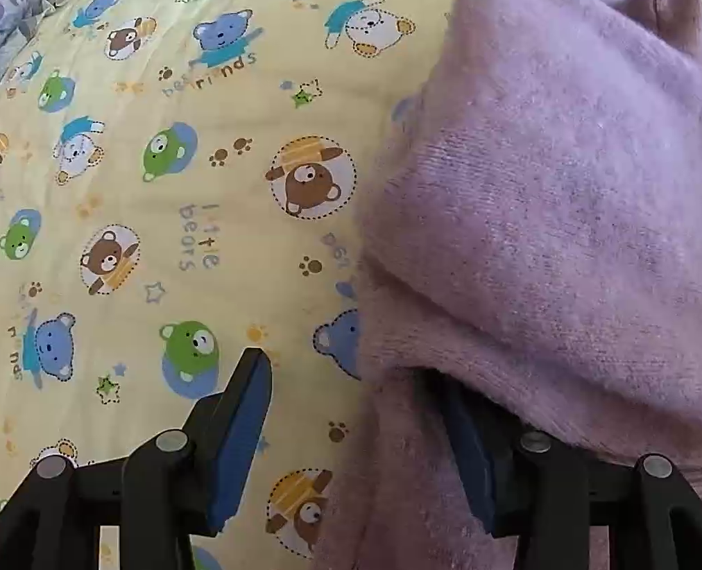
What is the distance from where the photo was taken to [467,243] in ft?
0.28

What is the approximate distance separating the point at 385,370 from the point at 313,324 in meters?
0.04

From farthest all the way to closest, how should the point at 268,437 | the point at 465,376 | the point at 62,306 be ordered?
the point at 62,306 → the point at 268,437 → the point at 465,376

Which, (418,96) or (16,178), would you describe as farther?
(16,178)

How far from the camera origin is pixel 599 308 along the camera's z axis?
7.8cm

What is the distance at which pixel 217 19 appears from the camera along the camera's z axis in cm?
16.5

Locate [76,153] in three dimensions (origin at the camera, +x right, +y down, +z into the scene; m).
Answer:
(-0.129, -0.059, 0.164)

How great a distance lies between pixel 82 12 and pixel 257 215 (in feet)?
0.65

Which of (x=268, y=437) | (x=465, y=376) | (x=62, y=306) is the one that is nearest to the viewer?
(x=465, y=376)

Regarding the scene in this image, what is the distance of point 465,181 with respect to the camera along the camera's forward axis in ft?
0.28

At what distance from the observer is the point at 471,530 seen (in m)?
0.10

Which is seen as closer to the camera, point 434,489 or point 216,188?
point 434,489

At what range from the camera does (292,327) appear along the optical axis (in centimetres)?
13.9

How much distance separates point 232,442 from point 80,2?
28.2 cm

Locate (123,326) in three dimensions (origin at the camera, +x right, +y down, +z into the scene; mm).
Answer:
(-85, 17, 145)

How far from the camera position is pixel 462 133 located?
0.09m

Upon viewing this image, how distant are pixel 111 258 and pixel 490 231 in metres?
0.14

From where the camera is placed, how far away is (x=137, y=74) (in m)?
0.17

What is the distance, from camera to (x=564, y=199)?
8.3cm

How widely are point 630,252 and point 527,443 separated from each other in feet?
0.15

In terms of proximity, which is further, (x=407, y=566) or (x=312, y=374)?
(x=312, y=374)

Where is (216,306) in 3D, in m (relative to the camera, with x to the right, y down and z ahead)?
(-0.047, 0.008, 0.144)

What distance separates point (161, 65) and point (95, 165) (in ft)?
0.18
